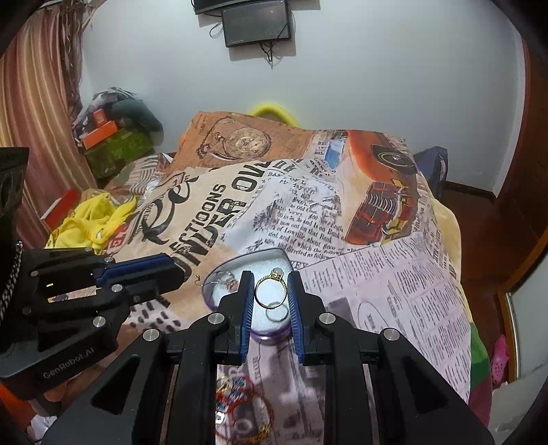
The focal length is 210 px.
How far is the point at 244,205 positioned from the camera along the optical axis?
312 mm

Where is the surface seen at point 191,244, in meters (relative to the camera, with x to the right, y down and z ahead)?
(-0.098, 0.023, 0.259)

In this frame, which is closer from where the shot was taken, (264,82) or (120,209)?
(120,209)

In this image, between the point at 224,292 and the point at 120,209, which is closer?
the point at 224,292

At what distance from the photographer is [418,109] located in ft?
3.120

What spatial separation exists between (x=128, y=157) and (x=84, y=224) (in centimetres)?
111.5

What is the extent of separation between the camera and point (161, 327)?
0.186 meters

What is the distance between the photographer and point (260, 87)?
1.137 meters

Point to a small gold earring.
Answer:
(198, 279)

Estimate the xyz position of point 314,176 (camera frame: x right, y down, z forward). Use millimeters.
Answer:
(84, -88, 360)

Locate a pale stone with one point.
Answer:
(277, 272)

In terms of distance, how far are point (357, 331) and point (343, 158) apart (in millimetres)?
555

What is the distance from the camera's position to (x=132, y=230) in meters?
0.308

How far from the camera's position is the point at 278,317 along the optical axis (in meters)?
0.184

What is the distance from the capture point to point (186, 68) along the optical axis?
1.081 metres

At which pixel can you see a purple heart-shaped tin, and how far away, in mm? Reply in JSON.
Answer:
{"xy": [239, 262], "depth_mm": 234}

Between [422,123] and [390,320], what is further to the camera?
[422,123]

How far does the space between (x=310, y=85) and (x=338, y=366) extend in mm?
1378

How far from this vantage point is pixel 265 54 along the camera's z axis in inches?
38.25

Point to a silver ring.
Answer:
[277,313]

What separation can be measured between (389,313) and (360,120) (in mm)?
1315
